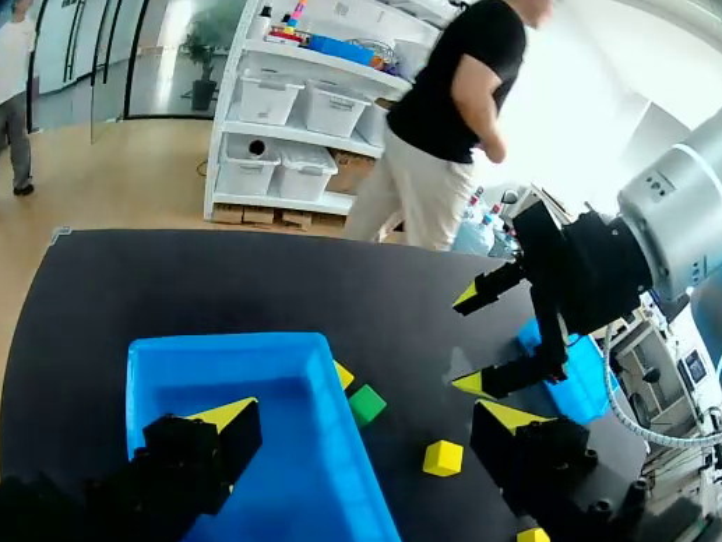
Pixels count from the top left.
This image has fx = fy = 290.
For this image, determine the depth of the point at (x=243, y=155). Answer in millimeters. About 1263 millimeters from the camera.
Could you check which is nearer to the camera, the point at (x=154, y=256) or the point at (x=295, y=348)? The point at (x=295, y=348), by the look of it.
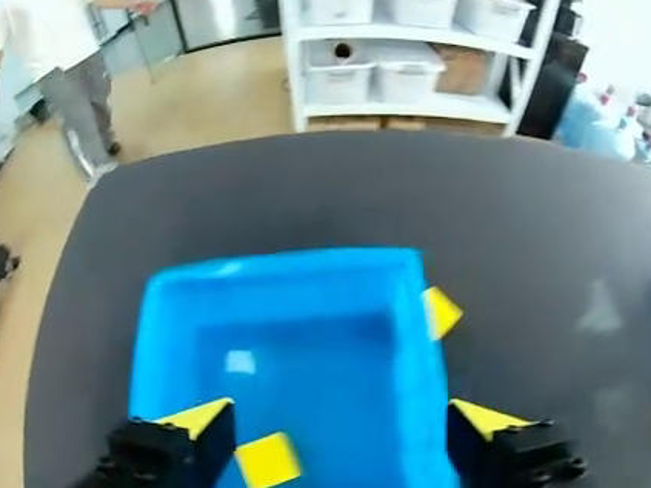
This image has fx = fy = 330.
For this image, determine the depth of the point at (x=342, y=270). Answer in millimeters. About 192 millimeters from the camera.
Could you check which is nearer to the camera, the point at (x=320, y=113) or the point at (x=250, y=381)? The point at (x=250, y=381), by the look of it.
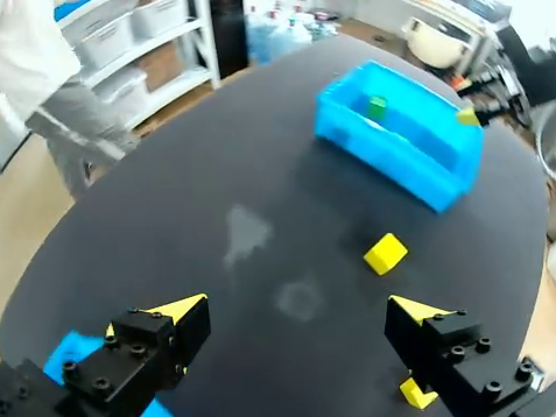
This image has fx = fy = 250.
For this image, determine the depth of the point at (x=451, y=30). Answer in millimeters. About 1280 millimeters from the camera.
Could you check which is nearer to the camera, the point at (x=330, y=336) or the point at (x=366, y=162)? The point at (x=330, y=336), by the look of it.
